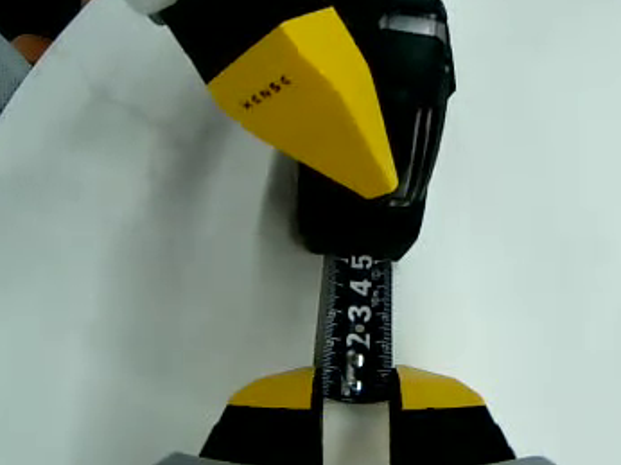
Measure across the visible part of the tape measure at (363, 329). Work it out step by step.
Physical span ≈ 2.4 cm
Edge pixels: (318, 329), (390, 329)
Span in the image = 390 - 318 = 72 px
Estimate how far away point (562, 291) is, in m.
0.14
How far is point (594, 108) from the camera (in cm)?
20.5
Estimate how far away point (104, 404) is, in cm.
10.7
